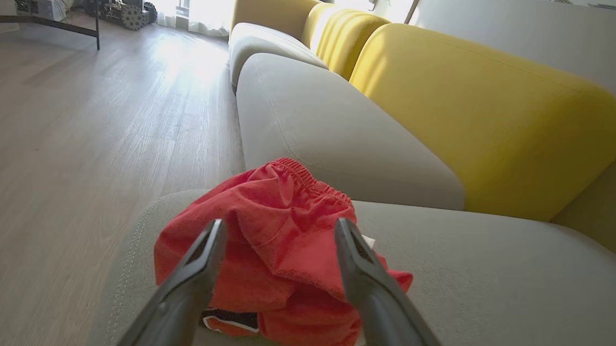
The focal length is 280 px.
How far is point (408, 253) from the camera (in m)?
0.385
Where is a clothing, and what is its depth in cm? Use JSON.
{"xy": [279, 208], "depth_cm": 19.0}
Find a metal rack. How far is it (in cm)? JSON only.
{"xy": [8, 19], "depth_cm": 165.9}
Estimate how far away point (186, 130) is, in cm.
130.4
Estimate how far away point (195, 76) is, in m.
1.979
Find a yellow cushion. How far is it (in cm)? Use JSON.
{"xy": [525, 128], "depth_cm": 67.6}
